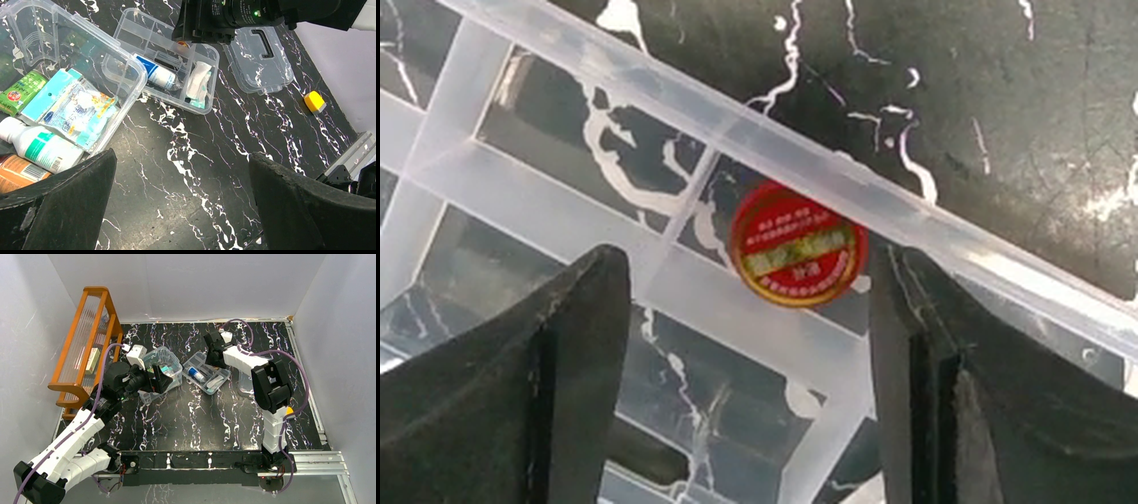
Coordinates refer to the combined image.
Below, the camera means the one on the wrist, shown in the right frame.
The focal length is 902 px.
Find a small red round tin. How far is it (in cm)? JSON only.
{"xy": [796, 244], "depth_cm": 16.9}
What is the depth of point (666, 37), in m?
0.171
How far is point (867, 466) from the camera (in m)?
0.191
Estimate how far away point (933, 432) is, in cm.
9.5
